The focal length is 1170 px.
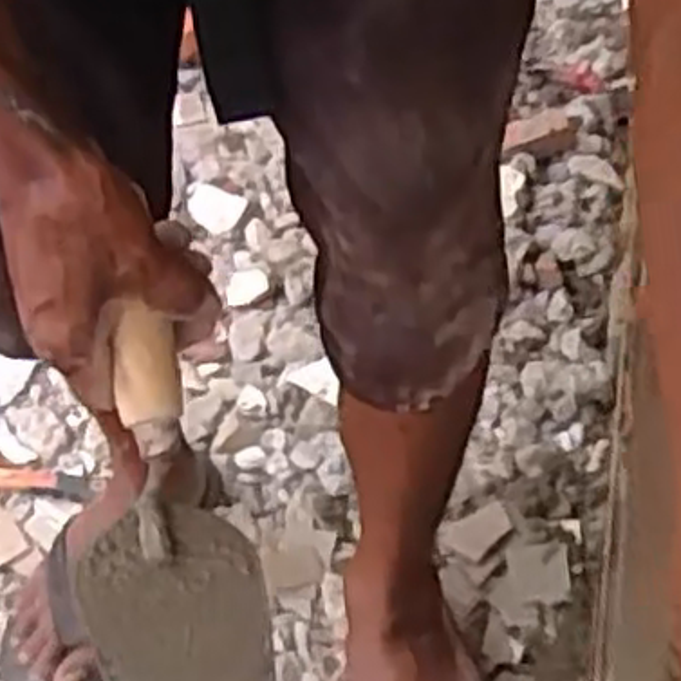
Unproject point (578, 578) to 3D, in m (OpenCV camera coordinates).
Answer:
(0.189, 0.189, 0.988)

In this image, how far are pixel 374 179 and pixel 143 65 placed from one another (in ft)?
0.508

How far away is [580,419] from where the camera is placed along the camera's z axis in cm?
110.6

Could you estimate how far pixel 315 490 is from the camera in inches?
41.81

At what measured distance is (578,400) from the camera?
43.87 inches

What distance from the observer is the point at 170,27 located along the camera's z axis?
0.634 meters

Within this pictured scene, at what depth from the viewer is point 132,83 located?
624 mm

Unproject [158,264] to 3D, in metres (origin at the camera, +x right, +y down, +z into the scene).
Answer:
(-0.078, -0.032, 0.495)

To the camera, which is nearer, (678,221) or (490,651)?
(678,221)

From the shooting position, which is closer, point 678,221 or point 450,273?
point 678,221

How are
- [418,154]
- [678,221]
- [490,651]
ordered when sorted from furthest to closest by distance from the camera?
[490,651] → [418,154] → [678,221]

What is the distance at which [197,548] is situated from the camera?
1.802 feet

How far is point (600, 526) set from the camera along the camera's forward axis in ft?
3.360

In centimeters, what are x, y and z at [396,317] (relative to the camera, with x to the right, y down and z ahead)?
(2.9, -1.3, 62.6)

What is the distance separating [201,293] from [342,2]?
14.7 centimetres

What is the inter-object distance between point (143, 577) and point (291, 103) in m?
0.241

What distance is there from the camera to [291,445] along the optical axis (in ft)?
3.584

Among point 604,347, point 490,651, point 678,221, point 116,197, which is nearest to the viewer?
point 678,221

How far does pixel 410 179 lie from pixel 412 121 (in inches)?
1.13

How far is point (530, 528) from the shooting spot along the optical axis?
40.33 inches

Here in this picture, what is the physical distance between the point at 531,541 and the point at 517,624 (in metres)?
0.077

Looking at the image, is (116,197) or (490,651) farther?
(490,651)

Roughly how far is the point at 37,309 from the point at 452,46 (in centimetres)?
22.4
